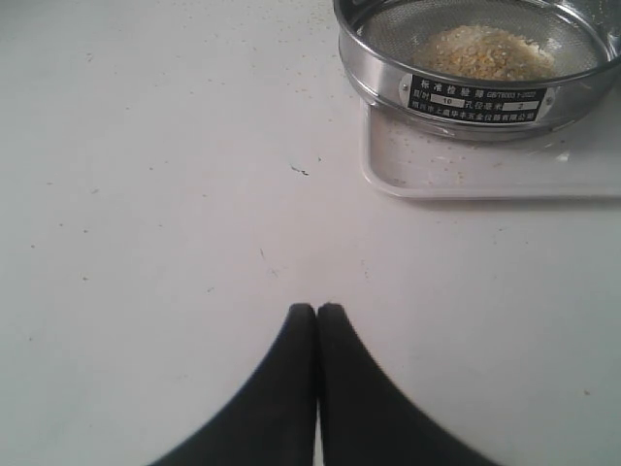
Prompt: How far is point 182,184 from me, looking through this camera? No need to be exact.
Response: The depth is 13 inches.

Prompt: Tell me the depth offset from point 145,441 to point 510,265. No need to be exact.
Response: 2 inches more distance.

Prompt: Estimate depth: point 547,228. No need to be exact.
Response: Estimated at 11 inches.

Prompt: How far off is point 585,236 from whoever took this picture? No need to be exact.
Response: Around 10 inches.

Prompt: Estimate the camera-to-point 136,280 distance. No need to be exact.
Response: It's about 11 inches away.

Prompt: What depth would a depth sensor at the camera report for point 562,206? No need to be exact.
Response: Estimated at 11 inches.

